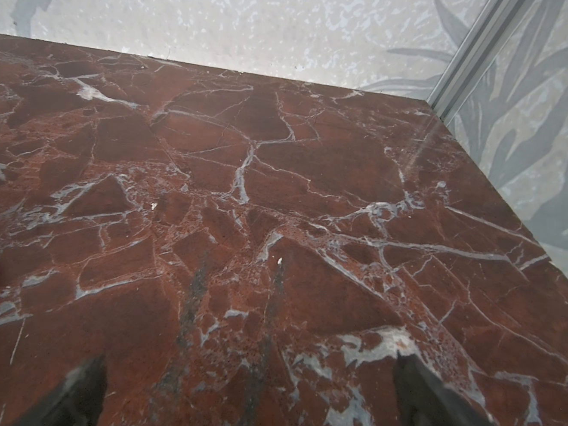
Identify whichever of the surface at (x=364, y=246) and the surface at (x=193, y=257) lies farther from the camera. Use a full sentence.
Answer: Comparing the surface at (x=364, y=246) with the surface at (x=193, y=257), the object at greater depth is the surface at (x=364, y=246).
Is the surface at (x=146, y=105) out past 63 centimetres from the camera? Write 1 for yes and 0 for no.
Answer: 0
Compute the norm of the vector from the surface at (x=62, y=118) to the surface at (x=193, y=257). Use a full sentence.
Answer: The surface at (x=193, y=257) lies at a distance from the surface at (x=62, y=118) of about 18.8 centimetres.
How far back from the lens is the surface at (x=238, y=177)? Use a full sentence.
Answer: In this image, the depth of the surface at (x=238, y=177) is roughly 25.4 centimetres.
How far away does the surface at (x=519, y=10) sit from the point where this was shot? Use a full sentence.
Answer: The camera sees the surface at (x=519, y=10) at a depth of 38.4 centimetres.
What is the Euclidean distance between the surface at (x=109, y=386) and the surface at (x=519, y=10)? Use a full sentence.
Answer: The surface at (x=109, y=386) and the surface at (x=519, y=10) sit about 53.9 centimetres from each other.
